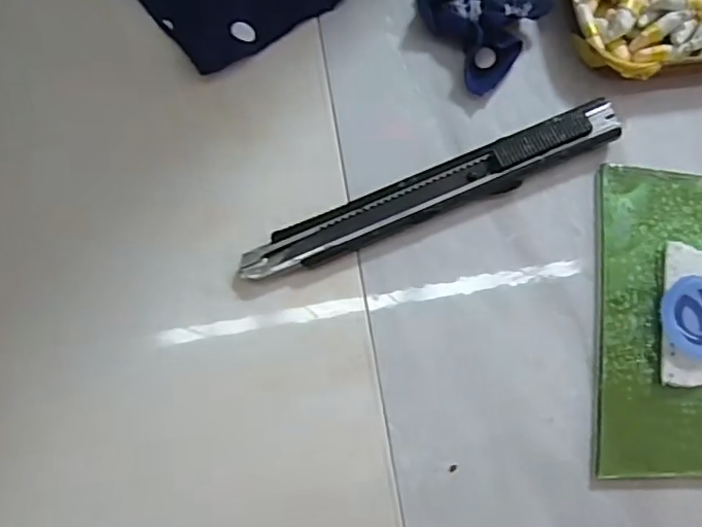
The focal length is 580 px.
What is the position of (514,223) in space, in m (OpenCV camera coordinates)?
(0.057, -0.014, 0.196)

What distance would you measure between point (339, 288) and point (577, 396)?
8.7cm

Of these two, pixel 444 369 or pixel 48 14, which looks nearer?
pixel 444 369

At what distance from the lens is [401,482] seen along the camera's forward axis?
18.0 cm

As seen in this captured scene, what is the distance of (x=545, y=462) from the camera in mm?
176

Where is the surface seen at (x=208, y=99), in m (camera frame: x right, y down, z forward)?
(-0.046, -0.055, 0.211)

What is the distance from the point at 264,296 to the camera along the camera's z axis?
0.644 feet

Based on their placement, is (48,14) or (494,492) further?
(48,14)

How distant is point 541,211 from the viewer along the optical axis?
196 millimetres

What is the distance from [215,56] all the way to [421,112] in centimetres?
7.2

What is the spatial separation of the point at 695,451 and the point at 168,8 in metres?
0.232

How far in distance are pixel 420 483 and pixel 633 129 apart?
0.145 meters

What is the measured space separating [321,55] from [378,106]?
2.7 cm

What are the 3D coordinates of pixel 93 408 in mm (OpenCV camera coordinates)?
(-75, 44, 187)

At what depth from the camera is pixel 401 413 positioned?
18.5cm

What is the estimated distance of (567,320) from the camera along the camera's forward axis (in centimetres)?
18.7

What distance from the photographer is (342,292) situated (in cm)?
19.5

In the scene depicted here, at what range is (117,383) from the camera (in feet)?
0.618

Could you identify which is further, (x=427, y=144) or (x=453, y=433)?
(x=427, y=144)

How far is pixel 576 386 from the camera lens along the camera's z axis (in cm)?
18.1

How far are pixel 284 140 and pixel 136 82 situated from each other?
51 millimetres
